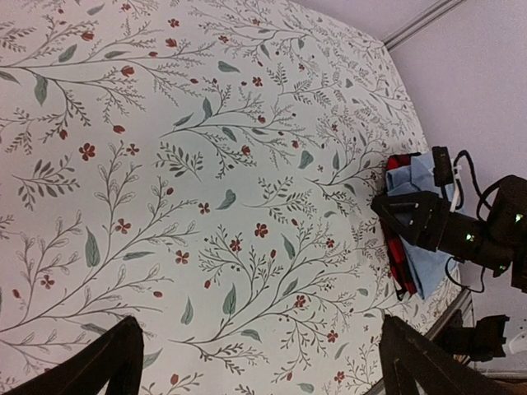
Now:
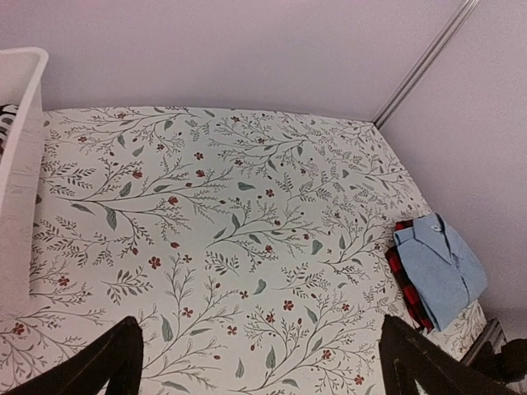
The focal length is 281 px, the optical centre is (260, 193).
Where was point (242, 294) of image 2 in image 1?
[202, 207]
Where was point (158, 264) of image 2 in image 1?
[91, 154]
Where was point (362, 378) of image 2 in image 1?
[336, 335]
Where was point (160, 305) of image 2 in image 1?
[87, 213]
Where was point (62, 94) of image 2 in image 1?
out of view
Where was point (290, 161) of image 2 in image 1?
[287, 52]
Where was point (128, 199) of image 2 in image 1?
[67, 65]
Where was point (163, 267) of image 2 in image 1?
[97, 159]
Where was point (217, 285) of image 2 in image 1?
[169, 191]
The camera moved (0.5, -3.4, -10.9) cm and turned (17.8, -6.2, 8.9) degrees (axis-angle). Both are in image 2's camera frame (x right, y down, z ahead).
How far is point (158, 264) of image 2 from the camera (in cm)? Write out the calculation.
Same point in image 1: (91, 154)
Lens distortion: too large to triangulate
Depth by eye: about 35.1 cm
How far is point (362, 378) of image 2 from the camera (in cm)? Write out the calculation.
Same point in image 1: (336, 335)
Lens distortion: too large to triangulate
Depth by eye: about 34.8 cm
